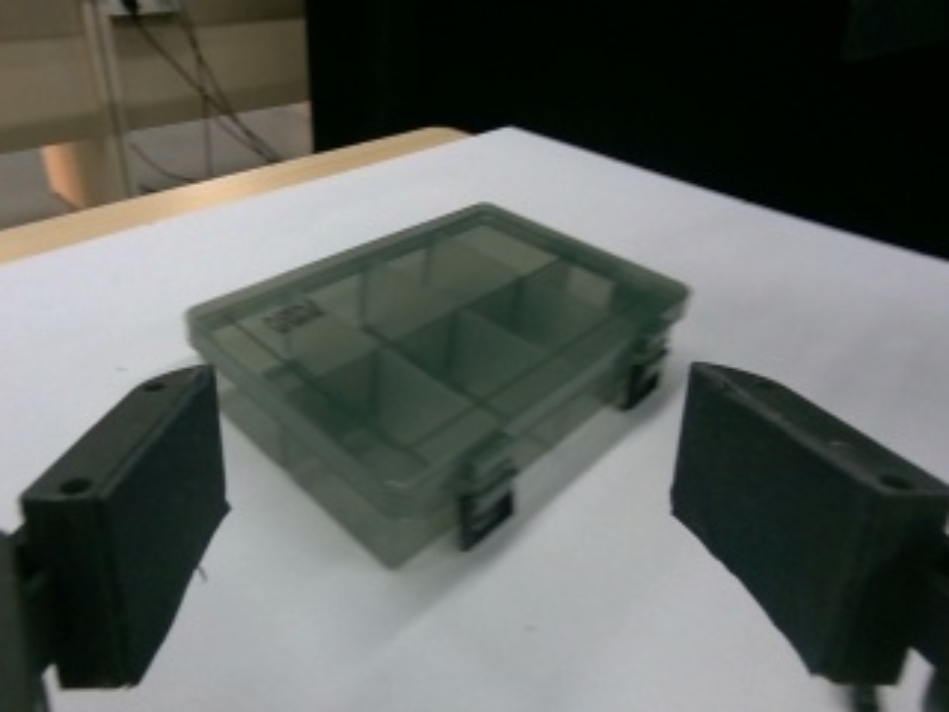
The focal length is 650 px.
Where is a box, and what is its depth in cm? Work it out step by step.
Location: (502, 348)
Endpoints: (267, 450), (687, 296)
Apparent span = √((687 - 267)² + (450 - 296)²) = 447 px
Actual span ≈ 20.5 cm
Distance = focal length · actual span / apparent span = 650 · 20.5 / 447 = 29.8 cm
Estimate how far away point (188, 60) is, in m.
1.56
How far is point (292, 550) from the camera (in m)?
0.23
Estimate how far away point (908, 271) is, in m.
0.45
